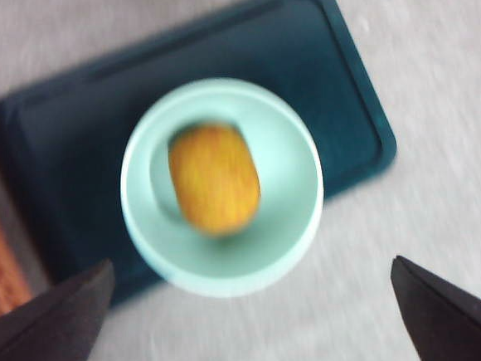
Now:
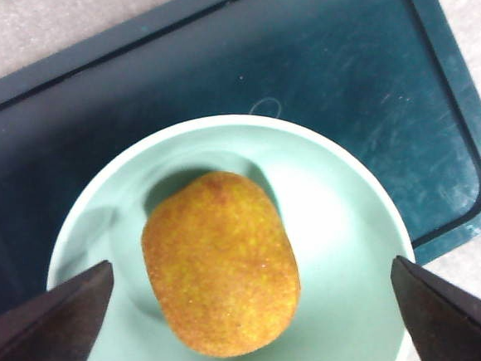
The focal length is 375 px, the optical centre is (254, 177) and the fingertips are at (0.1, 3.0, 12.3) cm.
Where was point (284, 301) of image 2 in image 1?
[251, 198]
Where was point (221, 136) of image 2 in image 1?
[218, 101]
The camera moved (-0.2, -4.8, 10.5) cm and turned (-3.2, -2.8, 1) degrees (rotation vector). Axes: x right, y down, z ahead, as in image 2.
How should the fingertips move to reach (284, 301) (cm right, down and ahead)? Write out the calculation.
Same point in image 1: (251, 198)
Lens distortion: small
Without the rotation = (251, 198) rotated by (3.2, 2.8, -1) degrees = (270, 177)
Disparity in y = 177 − 301 = -124 px
Pixels from centre = 177 − 177 = 0 px
Depth = (focal length × move down − pixels from centre × move ahead) / disparity = (375 × (-4.8) − 0 × 10.5) / (-124) = (-1800 − 0) / (-124) = -1800 / (-124) = 14.5 cm
Right of the camera = (x − centre x) × depth / focal length = (284 − 254) × 14.5 / 375 = 1.2 cm
Down from the camera = (y − centre y) × depth / focal length = (301 − 177) × 14.5 / 375 = 4.8 cm
Offset = (right, down, depth) − fingertips = (1.2, 4.8, 14.5) − (0.1, 3.0, 12.3) = (1.1, 1.8, 2.2) cm
Would the fingertips close on that exact spot? no
